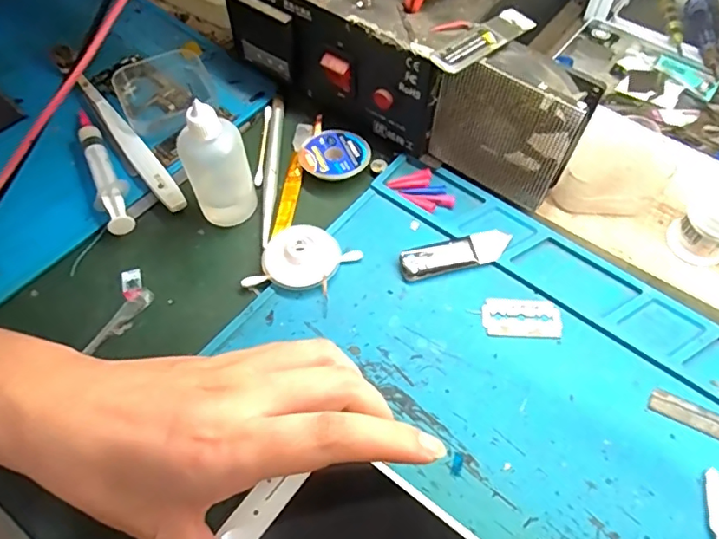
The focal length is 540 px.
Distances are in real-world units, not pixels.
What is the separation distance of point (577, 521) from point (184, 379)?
187 millimetres

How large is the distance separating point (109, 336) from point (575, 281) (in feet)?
0.86

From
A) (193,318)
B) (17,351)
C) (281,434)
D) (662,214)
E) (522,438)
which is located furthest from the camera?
(662,214)

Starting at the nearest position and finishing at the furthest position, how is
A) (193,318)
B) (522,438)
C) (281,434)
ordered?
(281,434)
(522,438)
(193,318)

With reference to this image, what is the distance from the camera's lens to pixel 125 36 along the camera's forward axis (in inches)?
16.26

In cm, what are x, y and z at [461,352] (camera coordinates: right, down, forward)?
(5.5, 4.4, 29.0)

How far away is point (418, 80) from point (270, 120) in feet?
0.41

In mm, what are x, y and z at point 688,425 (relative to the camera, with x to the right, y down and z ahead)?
(163, 77, 269)

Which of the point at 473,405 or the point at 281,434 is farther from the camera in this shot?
the point at 473,405

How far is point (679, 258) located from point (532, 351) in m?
0.11

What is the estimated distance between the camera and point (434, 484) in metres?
0.26

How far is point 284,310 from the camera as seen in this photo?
30.3 cm

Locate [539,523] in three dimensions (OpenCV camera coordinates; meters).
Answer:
(0.082, 0.116, 0.247)

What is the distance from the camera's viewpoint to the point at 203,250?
331 mm

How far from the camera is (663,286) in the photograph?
1.025 ft

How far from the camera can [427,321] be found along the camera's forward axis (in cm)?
30.0

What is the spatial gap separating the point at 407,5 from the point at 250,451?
0.25 meters

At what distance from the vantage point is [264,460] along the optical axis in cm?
20.0

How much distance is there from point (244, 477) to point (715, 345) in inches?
9.85

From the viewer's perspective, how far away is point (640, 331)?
292mm

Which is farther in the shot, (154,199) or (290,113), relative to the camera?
(290,113)

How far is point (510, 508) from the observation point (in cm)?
25.1

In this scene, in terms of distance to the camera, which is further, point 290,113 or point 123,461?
point 290,113
